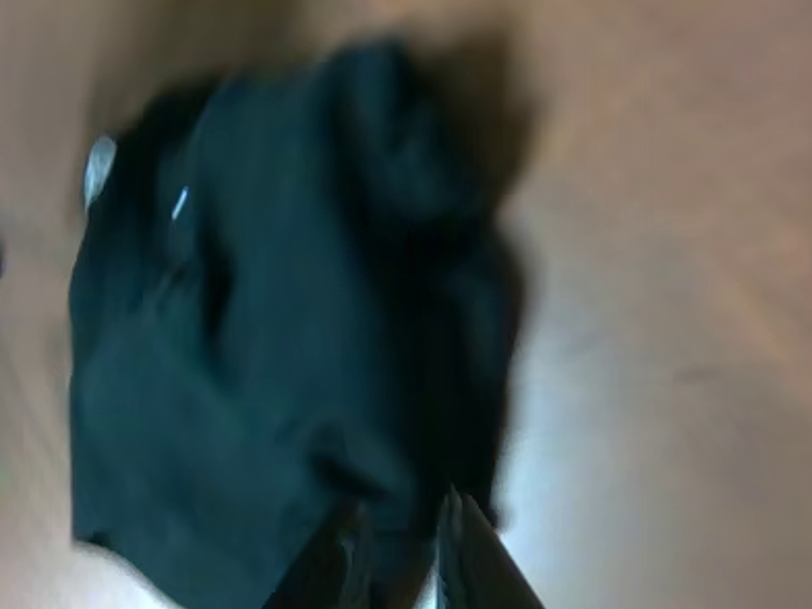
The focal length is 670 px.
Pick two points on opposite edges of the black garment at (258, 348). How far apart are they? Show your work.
Physical size ~ 18.3 cm
Edge pixels: (71, 394), (510, 288)
Size in pixels = sqrt((510 - 71)**2 + (394 - 288)**2) = 452 px
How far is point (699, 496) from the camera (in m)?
0.23
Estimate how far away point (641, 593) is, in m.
0.23
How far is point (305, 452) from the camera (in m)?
0.22
